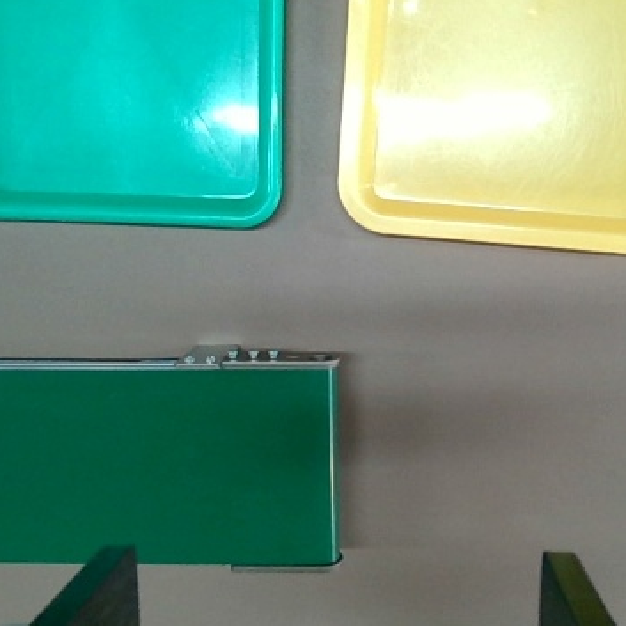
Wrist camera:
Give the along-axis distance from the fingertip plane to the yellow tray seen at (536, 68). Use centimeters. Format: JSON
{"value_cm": 37.3}
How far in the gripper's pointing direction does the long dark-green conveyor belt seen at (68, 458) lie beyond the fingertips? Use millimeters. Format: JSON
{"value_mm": 323}
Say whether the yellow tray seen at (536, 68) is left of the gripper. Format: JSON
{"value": false}
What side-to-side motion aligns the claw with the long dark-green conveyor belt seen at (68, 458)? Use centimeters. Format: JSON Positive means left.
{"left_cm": 21.9}
